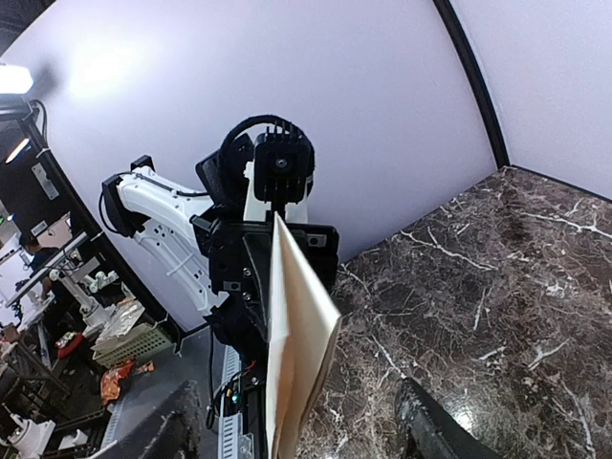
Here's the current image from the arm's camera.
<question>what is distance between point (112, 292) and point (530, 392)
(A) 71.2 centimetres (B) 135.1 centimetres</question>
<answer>(B) 135.1 centimetres</answer>
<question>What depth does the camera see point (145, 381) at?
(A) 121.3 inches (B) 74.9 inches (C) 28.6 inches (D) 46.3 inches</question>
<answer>(C) 28.6 inches</answer>
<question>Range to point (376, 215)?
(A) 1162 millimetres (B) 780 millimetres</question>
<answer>(B) 780 millimetres</answer>
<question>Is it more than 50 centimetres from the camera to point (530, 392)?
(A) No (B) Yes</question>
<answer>(A) No</answer>
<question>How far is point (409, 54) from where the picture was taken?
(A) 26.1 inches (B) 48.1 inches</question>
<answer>(A) 26.1 inches</answer>
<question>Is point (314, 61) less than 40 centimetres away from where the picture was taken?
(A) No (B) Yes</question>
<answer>(A) No</answer>
